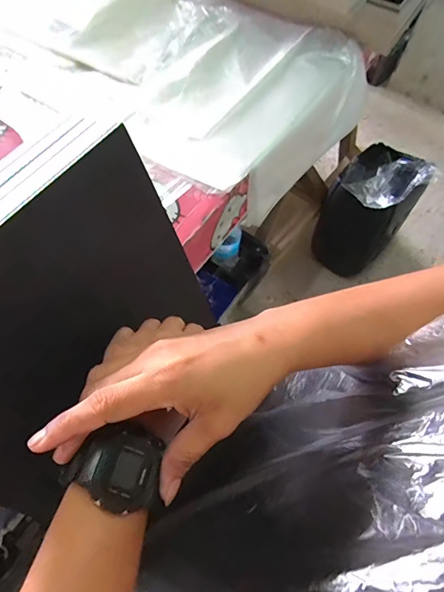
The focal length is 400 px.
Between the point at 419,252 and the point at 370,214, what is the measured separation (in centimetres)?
40.1

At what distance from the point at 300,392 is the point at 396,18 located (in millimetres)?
591

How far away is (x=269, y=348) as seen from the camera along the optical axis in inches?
9.46

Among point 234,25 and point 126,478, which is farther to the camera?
point 234,25

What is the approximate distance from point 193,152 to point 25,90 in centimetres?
25.6

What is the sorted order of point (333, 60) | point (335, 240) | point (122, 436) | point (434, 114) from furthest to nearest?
1. point (434, 114)
2. point (335, 240)
3. point (333, 60)
4. point (122, 436)

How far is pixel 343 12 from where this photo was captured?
60.3 centimetres

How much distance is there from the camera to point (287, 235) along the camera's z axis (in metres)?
1.32

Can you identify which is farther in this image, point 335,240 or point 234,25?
point 335,240

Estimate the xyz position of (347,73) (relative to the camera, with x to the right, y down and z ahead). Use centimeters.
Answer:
(19.1, -34.1, 63.9)

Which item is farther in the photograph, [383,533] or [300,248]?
[300,248]

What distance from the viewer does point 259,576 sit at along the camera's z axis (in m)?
0.24

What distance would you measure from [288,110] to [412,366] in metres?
0.45

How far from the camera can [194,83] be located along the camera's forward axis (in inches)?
23.32

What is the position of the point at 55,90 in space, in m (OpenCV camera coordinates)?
(-0.236, -0.290, 0.572)

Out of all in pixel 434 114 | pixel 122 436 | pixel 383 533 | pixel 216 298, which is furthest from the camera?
pixel 434 114

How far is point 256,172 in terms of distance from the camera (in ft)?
1.76

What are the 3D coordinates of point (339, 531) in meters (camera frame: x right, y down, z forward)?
(0.066, 0.132, 0.222)

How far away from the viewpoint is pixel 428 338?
9.74 inches

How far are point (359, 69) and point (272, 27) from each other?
0.16 metres

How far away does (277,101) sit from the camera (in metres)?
0.60

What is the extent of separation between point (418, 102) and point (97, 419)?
2.12m

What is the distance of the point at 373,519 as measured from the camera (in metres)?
0.21
